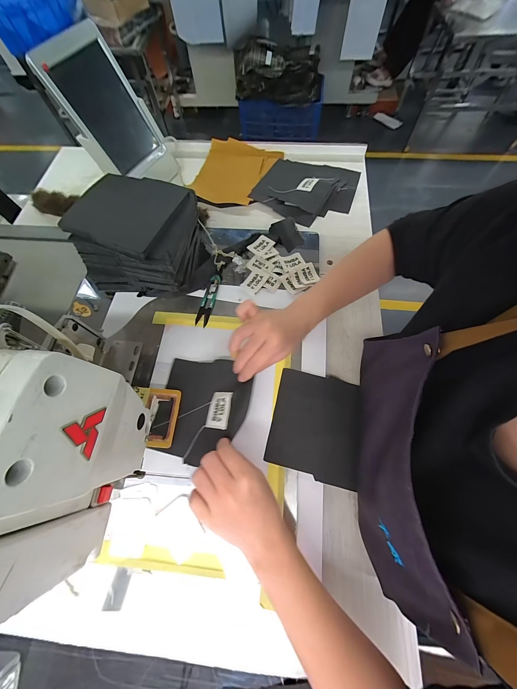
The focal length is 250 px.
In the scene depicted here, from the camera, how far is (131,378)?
38.1cm

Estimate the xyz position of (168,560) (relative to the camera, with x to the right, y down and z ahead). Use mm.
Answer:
(-113, 272, 319)

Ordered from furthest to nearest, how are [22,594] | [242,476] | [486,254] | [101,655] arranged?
[101,655] > [242,476] > [486,254] > [22,594]

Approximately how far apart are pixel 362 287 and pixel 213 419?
0.943ft

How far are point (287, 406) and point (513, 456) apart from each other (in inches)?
9.75

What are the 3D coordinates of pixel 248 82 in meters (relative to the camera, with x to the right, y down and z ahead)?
(-0.060, -1.589, 1.533)

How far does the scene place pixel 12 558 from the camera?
5.75 inches

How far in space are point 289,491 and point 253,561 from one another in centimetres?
10.0

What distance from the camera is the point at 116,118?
0.483m

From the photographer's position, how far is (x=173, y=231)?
395 mm

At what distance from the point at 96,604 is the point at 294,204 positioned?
0.730 meters

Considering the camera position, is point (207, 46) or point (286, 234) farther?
point (207, 46)

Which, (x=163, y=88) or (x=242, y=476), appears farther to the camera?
(x=163, y=88)

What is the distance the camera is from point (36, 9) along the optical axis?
1.253 m

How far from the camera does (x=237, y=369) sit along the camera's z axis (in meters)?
0.345

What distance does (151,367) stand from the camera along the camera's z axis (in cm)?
42.2

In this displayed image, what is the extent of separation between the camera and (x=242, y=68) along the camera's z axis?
4.988ft

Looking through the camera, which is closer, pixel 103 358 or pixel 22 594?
pixel 22 594

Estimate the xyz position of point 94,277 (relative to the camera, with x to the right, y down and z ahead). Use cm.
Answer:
(-29.0, -11.8, 44.8)

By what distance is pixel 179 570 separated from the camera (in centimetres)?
31.3

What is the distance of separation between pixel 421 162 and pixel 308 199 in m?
2.264

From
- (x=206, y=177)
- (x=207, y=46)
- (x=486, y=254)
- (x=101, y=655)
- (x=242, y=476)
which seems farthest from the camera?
(x=207, y=46)

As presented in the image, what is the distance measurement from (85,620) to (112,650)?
47 mm
